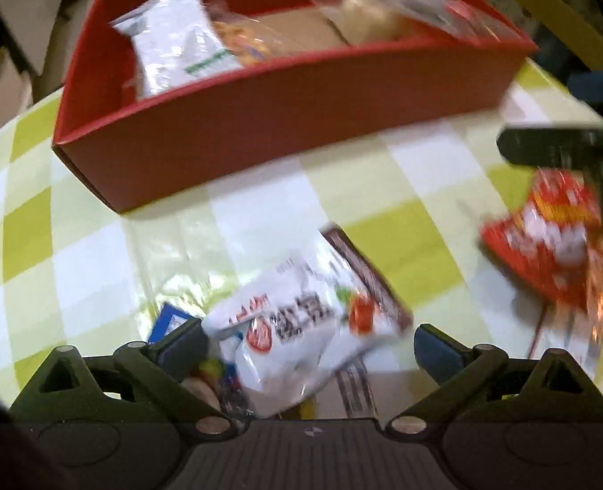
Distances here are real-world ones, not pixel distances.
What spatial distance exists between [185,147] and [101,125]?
4.7 centimetres

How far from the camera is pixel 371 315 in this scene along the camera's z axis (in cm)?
14.8

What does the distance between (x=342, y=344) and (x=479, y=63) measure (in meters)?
0.184

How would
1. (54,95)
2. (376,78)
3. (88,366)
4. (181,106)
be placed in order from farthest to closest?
(54,95)
(376,78)
(181,106)
(88,366)

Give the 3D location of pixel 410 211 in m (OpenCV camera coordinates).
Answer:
(0.062, -0.019, 0.181)

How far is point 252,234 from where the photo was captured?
6.92 inches

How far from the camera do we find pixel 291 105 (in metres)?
0.158

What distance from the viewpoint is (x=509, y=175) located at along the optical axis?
192mm

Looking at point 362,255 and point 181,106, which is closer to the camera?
point 181,106

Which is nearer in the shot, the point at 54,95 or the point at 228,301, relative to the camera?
the point at 228,301

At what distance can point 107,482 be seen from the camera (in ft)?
0.125

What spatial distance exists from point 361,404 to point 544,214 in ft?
0.477

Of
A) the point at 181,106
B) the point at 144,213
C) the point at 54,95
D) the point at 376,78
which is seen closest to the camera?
the point at 181,106

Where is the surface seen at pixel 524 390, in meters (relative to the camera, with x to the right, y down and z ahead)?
(0.052, 0.034, 0.060)

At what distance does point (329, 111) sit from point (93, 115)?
0.136 metres

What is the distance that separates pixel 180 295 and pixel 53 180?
14.2 cm

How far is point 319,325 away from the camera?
0.148 m

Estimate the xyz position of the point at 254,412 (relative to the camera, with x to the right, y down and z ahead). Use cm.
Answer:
(-2.1, 7.2, 13.0)

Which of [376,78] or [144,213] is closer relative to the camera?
[376,78]

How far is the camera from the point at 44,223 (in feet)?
0.583

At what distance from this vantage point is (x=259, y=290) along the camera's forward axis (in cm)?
15.3

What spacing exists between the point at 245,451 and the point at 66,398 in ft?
0.149

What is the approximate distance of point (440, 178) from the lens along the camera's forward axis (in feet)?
0.622
